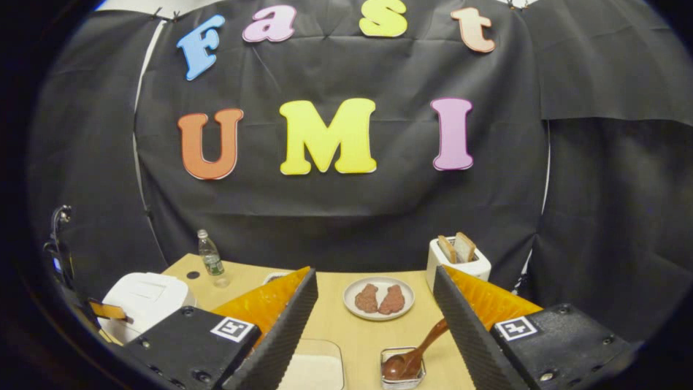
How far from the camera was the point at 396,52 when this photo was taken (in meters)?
0.75

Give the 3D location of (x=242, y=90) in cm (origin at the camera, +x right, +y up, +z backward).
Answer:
(-42.3, 44.8, -77.3)

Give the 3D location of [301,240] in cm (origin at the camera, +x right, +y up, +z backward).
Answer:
(-17.3, -20.0, -88.3)

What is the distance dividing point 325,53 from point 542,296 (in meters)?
1.50

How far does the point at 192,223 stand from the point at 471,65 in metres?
1.41

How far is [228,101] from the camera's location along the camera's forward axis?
0.77 metres

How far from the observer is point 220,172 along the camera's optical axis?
2.723ft

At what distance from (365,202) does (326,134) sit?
31.2cm

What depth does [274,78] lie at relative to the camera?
772 mm

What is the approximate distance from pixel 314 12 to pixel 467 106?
807mm

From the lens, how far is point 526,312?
2.71 inches

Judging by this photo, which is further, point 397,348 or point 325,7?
point 325,7

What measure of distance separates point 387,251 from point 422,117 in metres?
0.59

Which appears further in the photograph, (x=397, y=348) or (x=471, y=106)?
(x=471, y=106)

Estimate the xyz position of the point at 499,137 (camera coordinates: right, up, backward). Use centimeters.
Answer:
(60.6, 25.3, -77.0)

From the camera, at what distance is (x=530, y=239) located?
2.673ft

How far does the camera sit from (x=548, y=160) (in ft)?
2.45

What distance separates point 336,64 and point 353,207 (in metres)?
0.62

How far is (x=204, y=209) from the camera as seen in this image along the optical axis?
2.800 feet

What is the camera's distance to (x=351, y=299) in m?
0.61
